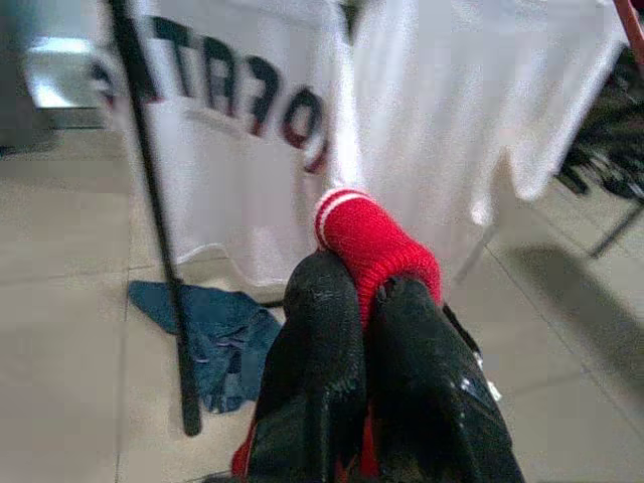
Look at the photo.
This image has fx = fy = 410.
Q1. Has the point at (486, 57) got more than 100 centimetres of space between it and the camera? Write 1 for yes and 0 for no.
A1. 0

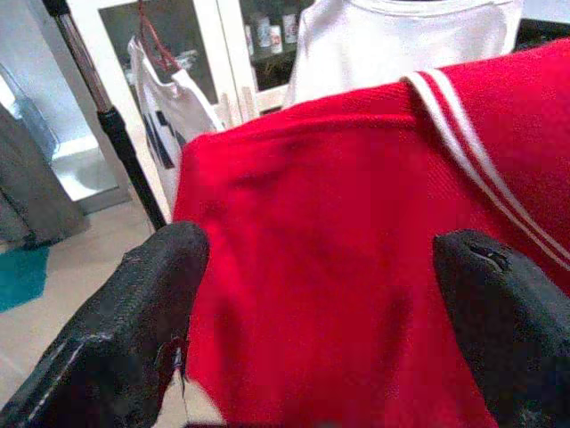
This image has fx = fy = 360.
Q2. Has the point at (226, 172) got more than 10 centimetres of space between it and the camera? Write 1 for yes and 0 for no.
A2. 1

